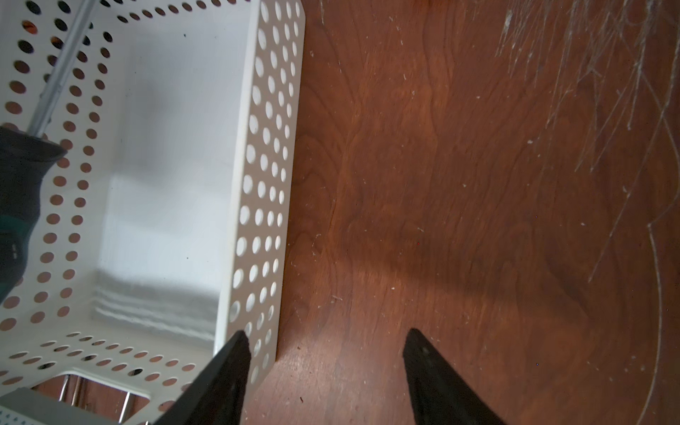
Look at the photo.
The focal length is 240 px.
Estimate depth: the point at [446, 71].
(A) 0.112 m
(B) 0.072 m
(C) 0.175 m
(D) 0.272 m
Answer:
C
Depth of the point at [236, 15] from the viewer?
(A) 0.208 m
(B) 0.377 m
Answer:
A
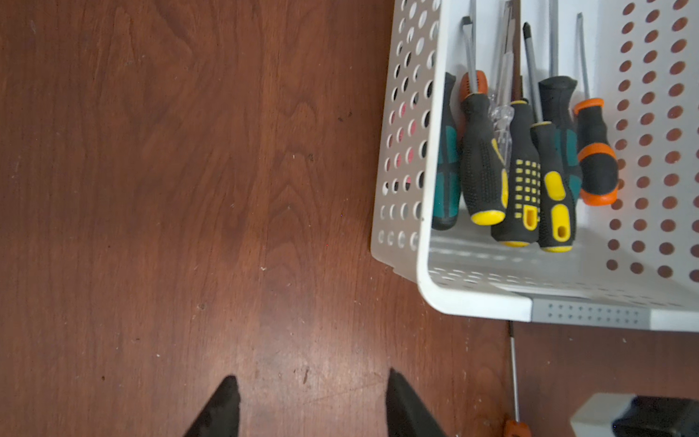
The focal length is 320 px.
Estimate depth: the point at [181, 122].
(A) 0.193 m
(B) 0.858 m
(C) 0.407 m
Answer:
A
Depth of the point at [427, 389] from the viewer?
(A) 0.408 m
(B) 0.152 m
(C) 0.668 m
(D) 0.249 m
Answer:
D
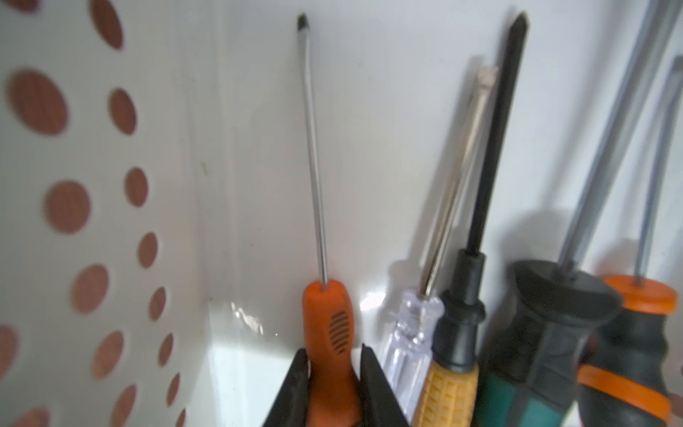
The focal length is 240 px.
Estimate depth: the point at [611, 256].
(A) 0.048 m
(B) 0.094 m
(C) 0.012 m
(D) 0.024 m
Answer:
B
Depth of the point at [502, 408] from the viewer?
(A) 0.089 m
(B) 0.029 m
(C) 0.051 m
Answer:
A
